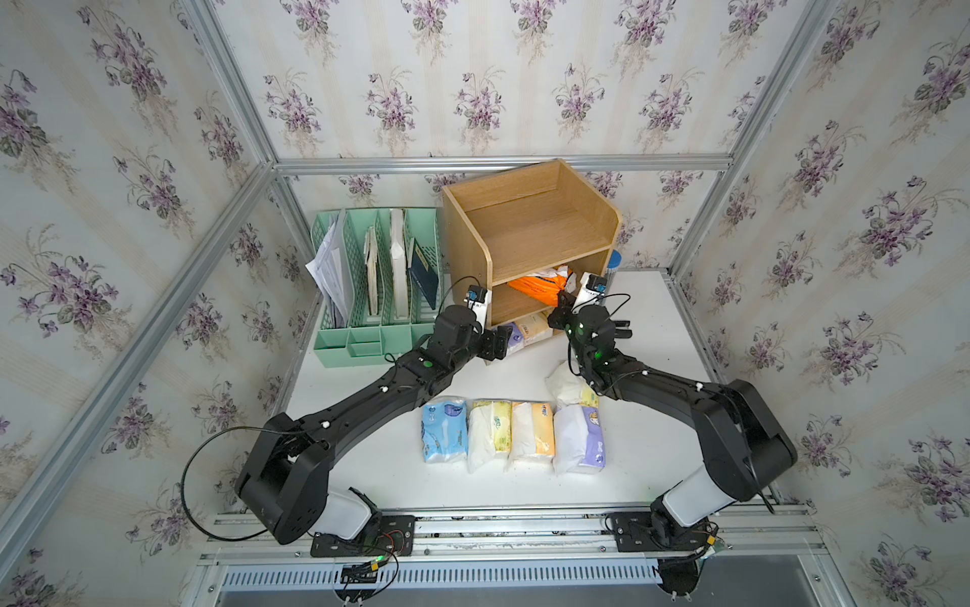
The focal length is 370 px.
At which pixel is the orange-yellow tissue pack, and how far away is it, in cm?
(531, 424), 84.1 cm
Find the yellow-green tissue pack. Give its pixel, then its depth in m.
(488, 421), 0.847 m
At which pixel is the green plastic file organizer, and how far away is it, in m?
(371, 269), 0.972 m
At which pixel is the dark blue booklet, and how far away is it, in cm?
(423, 278), 104.1 cm
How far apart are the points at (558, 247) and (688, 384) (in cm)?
40.7
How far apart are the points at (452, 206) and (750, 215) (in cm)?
76.1
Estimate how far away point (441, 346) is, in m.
0.63
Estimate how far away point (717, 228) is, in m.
1.07
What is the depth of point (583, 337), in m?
0.69
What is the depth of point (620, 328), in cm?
105.2
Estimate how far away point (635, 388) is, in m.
0.60
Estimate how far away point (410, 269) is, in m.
0.99
